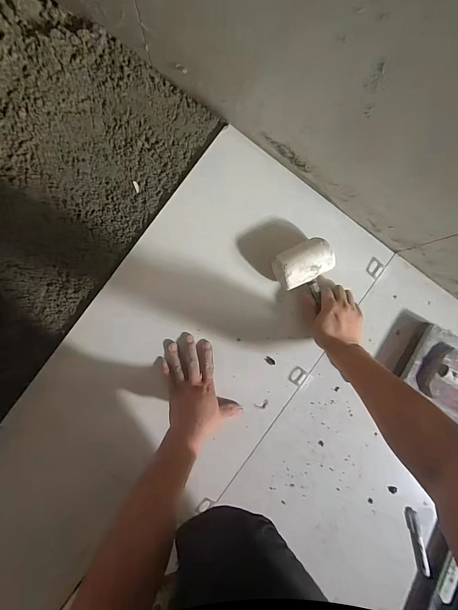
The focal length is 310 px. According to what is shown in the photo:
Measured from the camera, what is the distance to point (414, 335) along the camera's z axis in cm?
61.3

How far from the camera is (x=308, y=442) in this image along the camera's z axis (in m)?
0.611

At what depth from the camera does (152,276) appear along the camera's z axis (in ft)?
1.990

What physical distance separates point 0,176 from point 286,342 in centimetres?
62.9

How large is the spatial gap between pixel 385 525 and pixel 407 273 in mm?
505

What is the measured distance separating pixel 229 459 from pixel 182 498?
11.2 cm

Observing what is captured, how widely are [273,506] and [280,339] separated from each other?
12.67 inches

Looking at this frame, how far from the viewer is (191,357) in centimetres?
57.4

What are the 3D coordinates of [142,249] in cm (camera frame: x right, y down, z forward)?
(-16.5, -10.6, 59.4)

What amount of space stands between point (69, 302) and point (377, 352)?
60.9cm

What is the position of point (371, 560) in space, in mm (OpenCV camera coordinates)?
(283, 508, 616)

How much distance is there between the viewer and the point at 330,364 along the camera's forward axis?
61.0 centimetres

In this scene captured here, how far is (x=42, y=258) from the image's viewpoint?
1.933ft

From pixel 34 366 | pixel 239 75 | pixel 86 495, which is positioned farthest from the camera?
pixel 86 495

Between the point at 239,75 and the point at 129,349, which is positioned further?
the point at 129,349

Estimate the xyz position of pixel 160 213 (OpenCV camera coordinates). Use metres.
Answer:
(-0.131, -0.174, 0.591)

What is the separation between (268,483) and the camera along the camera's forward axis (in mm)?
605

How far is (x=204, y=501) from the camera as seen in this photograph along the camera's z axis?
0.593 metres

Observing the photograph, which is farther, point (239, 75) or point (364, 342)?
point (364, 342)

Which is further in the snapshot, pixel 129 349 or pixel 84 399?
pixel 84 399

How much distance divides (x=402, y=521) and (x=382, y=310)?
42.6 centimetres

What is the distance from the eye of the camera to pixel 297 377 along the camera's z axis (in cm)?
60.9

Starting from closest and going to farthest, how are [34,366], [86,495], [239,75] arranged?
[239,75], [34,366], [86,495]
